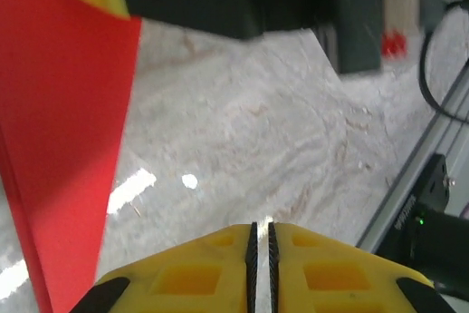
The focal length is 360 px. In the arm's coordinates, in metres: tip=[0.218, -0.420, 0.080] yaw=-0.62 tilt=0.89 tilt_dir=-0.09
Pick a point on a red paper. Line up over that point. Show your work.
Red paper: at (54, 116)
Where the gripper would land: (138, 193)
Offset right in the image ≈ -0.030 m
Offset up in the image ≈ 0.032 m
Image right, in the arm's axes = (cos(yaw), sin(yaw)) = (cos(-0.62), sin(-0.62)) = (0.814, -0.581)
Image up, in the arm's axes = (-sin(yaw), cos(yaw)) = (0.581, 0.814)
Move = offset right * image right + offset up * image up = -0.030 * (0.814, -0.581) + 0.032 * (0.581, 0.814) = (-0.006, 0.043) m
Goal = tip + move = (0.218, -0.420) + (-0.006, 0.043) = (0.212, -0.377) m
Distance to move = sqrt((-0.006)^2 + 0.043^2) = 0.043 m
Lined up before moving (within 0.02 m)? 0.043 >= 0.02, so no
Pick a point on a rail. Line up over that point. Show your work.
Rail: at (417, 161)
Where the gripper would land: (138, 193)
Offset right in the image ≈ 0.301 m
Offset up in the image ≈ -0.029 m, after correcting for the viewing angle (in raw pixels, the point is above the landing spot)
Image right, in the arm's axes = (cos(yaw), sin(yaw)) = (cos(-0.62), sin(-0.62)) = (0.814, -0.581)
Image up, in the arm's axes = (-sin(yaw), cos(yaw)) = (0.581, 0.814)
Move = offset right * image right + offset up * image up = 0.301 * (0.814, -0.581) + (-0.029) * (0.581, 0.814) = (0.228, -0.198) m
Goal = tip + move = (0.218, -0.420) + (0.228, -0.198) = (0.446, -0.618) m
Distance to move = sqrt(0.228^2 + (-0.198)^2) = 0.302 m
Lined up before moving (within 0.02 m)? 0.302 >= 0.02, so no
